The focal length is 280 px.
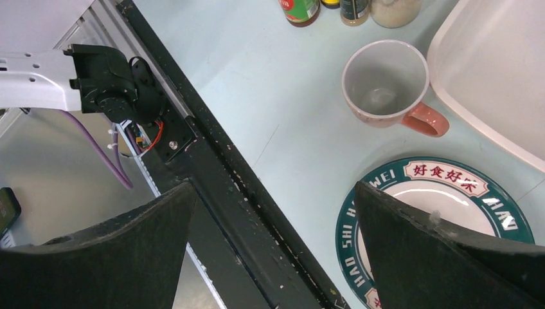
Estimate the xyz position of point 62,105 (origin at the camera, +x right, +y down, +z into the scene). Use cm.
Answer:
(-25.9, -6.1, 33.2)

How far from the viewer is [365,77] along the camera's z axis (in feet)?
1.06

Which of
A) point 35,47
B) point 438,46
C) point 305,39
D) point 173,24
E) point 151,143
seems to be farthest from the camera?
point 35,47

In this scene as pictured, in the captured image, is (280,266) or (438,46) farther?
(280,266)

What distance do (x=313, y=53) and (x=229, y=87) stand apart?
5.57 inches

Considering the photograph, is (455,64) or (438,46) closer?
(438,46)

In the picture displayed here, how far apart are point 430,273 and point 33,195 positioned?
0.73m

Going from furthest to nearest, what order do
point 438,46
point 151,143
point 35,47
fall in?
point 35,47, point 151,143, point 438,46

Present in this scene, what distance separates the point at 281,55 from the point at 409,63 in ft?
0.66

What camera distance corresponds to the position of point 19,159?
1.943 feet

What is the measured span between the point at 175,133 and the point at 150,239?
0.39 metres

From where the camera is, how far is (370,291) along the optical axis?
1.069ft

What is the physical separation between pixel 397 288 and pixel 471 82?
1.103ft

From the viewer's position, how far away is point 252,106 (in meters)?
0.43

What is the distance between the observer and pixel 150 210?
0.331 feet

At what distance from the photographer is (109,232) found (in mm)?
82

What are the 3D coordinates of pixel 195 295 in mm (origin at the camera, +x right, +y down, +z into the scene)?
(-121, 213, 417)

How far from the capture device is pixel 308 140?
393mm

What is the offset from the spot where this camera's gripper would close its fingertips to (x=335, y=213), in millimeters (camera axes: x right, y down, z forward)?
(81, 60, 219)

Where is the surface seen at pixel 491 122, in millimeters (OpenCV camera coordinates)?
(255, -39, 322)

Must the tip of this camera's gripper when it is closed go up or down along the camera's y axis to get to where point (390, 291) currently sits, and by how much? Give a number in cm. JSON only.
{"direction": "down", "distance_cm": 3.5}

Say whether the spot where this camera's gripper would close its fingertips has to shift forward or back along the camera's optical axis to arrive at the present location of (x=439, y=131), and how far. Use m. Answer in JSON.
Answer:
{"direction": "forward", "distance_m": 0.125}

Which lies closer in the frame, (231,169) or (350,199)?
(350,199)

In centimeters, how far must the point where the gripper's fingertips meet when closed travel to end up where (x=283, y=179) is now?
24.9

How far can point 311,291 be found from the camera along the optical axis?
364 millimetres

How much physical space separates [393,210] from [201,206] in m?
0.37

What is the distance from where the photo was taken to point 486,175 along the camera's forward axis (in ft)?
1.04
